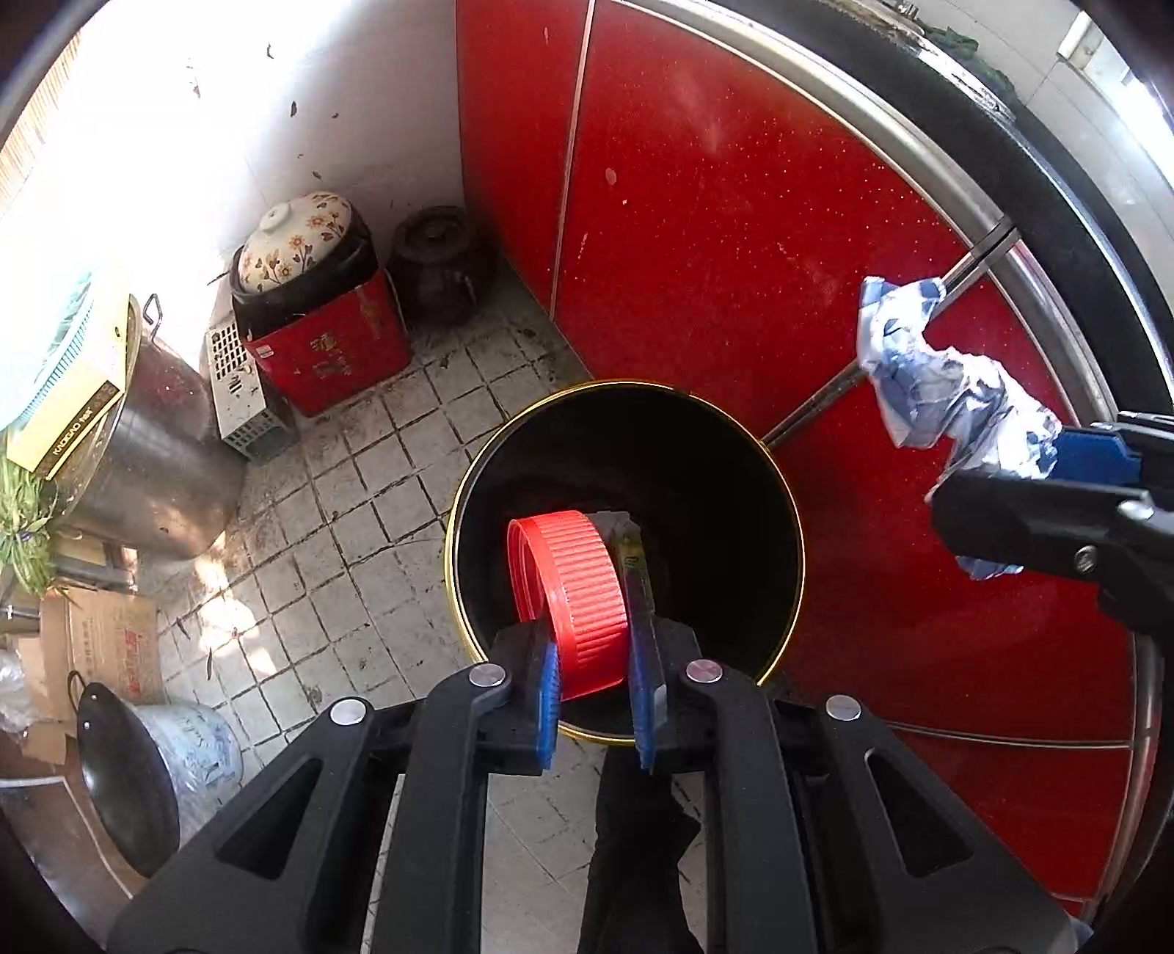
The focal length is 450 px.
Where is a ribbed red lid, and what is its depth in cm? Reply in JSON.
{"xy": [569, 599], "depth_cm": 9.5}
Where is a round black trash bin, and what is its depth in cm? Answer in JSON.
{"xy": [734, 456], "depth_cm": 33.3}
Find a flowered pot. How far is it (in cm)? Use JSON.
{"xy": [293, 249], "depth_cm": 51.1}
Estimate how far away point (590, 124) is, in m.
0.370
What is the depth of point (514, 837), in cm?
59.8
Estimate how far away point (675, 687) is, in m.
0.077
